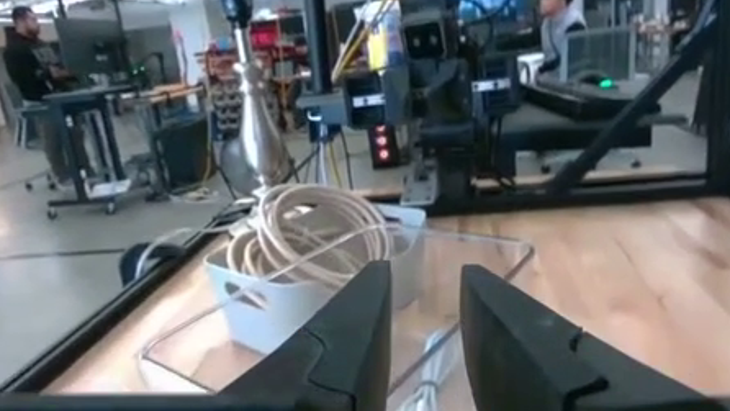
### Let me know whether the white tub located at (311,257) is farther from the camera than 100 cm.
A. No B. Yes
A

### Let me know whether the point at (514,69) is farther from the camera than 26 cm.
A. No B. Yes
B

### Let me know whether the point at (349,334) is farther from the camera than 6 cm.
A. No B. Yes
B

